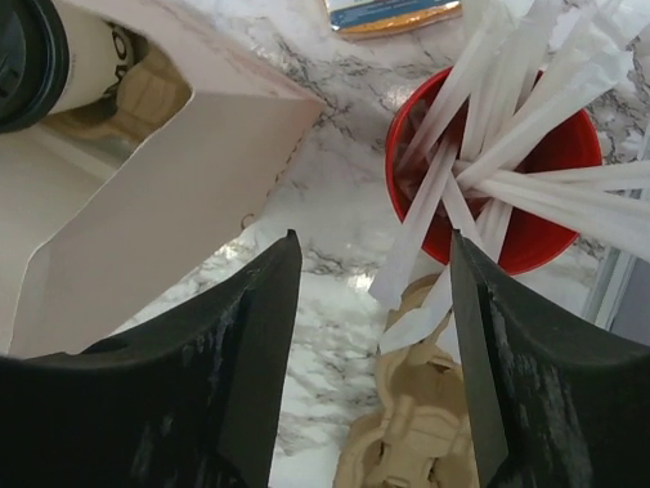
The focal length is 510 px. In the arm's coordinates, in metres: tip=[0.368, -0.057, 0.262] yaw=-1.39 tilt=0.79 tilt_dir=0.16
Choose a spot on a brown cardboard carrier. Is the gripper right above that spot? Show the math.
Brown cardboard carrier: at (89, 229)
Going straight down, the gripper lands at: (381, 179)
Gap right in the picture ≈ -0.076 m
Gap up in the picture ≈ 0.009 m, after correcting for the viewing angle (in raw pixels, the point is below the landing spot)
Picture right, in the arm's axes = (cos(yaw), sin(yaw)) = (cos(-1.39), sin(-1.39)) = (0.180, -0.984)
Picture up, in the arm's axes = (-sin(yaw), cos(yaw)) = (0.984, 0.180)
Move = gap right × picture right + gap up × picture up = -0.076 × (0.180, -0.984) + 0.009 × (0.984, 0.180) = (-0.005, 0.076) m
Target = tip + move = (0.368, -0.057) + (-0.005, 0.076) = (0.363, 0.019) m
Distance to move = √((-0.005)² + 0.076²) = 0.076 m
Lined up (within 0.02 m)? 0.076 ≥ 0.02, so no
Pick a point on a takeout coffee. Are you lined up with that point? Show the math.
Takeout coffee: at (52, 57)
Going straight down, the gripper lands at: (381, 179)
Gap right in the picture ≈ -0.164 m
Gap up in the picture ≈ 0.075 m
Picture right, in the arm's axes = (cos(yaw), sin(yaw)) = (cos(-1.39), sin(-1.39)) = (0.180, -0.984)
Picture up, in the arm's axes = (-sin(yaw), cos(yaw)) = (0.984, 0.180)
Move = gap right × picture right + gap up × picture up = -0.164 × (0.180, -0.984) + 0.075 × (0.984, 0.180) = (0.044, 0.175) m
Target = tip + move = (0.368, -0.057) + (0.044, 0.175) = (0.412, 0.118) m
Distance to move = √(0.044² + 0.175²) = 0.180 m
Lined up (within 0.02 m)? 0.180 ≥ 0.02, so no
